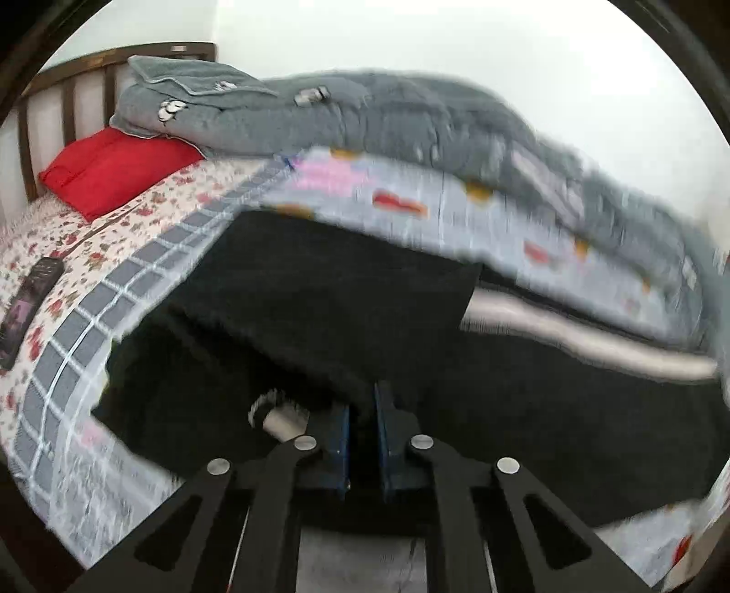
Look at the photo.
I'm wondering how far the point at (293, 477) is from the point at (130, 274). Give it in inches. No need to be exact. 10
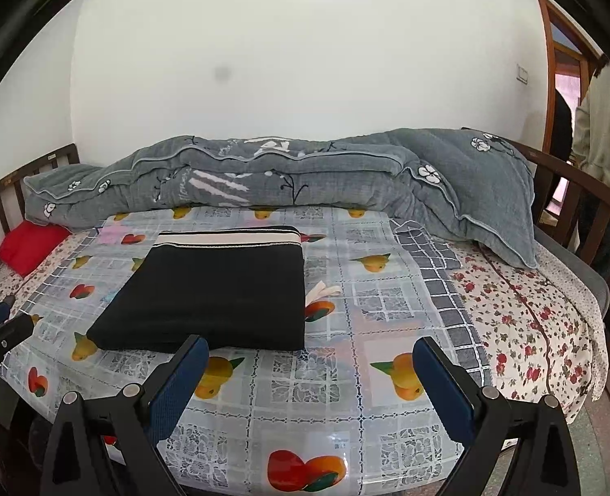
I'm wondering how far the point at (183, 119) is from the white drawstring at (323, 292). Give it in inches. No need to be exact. 35
